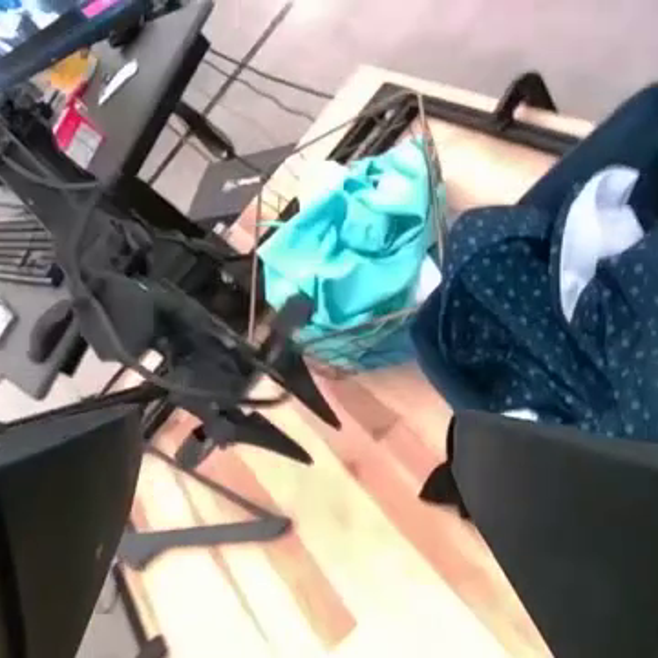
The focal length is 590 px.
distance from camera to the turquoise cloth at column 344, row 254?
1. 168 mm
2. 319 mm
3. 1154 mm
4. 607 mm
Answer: 4
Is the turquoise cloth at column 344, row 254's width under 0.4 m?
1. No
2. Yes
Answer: 2
